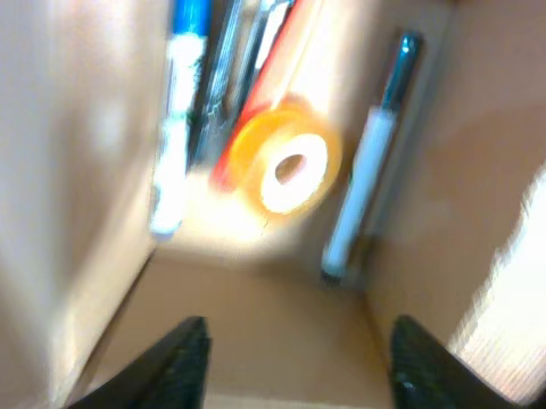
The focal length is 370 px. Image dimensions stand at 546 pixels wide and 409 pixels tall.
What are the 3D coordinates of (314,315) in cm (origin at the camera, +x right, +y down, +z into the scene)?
(2.3, 6.2, 20.5)

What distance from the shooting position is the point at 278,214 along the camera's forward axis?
0.193 metres

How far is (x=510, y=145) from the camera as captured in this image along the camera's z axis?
11.7 cm

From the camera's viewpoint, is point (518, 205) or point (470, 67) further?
point (470, 67)

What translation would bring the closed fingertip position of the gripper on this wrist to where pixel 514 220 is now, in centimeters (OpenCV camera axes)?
(7.2, -2.9, 1.6)

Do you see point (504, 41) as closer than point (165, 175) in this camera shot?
Yes

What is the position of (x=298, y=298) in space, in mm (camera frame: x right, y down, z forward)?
(15, 55, 216)

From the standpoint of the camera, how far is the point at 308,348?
18.3 cm

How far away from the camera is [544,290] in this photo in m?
0.247

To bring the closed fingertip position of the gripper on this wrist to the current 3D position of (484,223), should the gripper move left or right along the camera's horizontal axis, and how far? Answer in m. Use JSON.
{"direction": "right", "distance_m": 0.069}

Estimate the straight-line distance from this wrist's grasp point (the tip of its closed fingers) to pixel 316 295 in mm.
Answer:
129

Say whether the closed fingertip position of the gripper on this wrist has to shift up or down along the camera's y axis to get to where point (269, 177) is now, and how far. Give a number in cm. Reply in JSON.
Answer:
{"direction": "up", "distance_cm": 4.7}

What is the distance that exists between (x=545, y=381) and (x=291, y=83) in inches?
12.30

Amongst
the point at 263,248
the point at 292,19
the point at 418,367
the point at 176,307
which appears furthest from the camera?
the point at 263,248

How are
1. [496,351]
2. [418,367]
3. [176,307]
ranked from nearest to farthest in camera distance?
[418,367] → [176,307] → [496,351]

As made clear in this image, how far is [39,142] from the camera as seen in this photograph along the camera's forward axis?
0.197m

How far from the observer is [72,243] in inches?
8.76

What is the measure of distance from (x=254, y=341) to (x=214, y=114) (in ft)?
0.371

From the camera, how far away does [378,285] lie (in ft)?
0.655

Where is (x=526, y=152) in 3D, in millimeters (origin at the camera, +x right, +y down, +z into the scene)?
(79, -16, 110)

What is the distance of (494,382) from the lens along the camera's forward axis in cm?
28.4

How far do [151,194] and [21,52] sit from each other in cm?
8.9

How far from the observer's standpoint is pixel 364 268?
0.729 feet

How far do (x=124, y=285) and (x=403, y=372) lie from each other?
0.527 ft

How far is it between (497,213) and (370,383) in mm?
100

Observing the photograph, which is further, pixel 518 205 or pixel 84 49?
pixel 84 49

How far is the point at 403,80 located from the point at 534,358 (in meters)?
0.249
